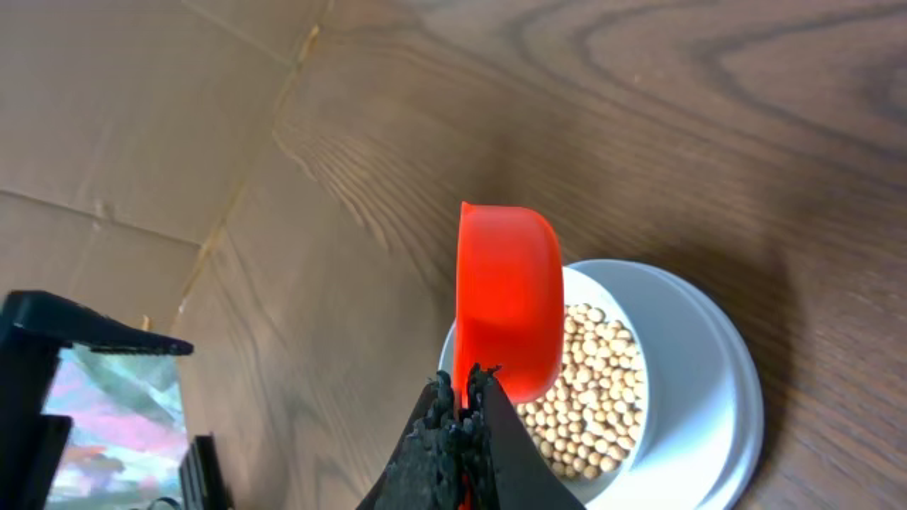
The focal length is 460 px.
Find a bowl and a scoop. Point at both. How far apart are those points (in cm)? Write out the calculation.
Bowl: pixel (584, 291), depth ~ 23.3 cm
Scoop: pixel (508, 252), depth ~ 13.2 cm
Difference across the image ~ 5.5 cm
Depth difference = 23.3 - 13.2 = 10.1 cm
Total distance = sqrt(difference across the image**2 + depth difference**2) = sqrt(5.5**2 + 10.1**2) = 11.5 cm
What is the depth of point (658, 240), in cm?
28.6
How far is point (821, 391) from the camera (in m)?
0.21
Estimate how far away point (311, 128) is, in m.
0.72
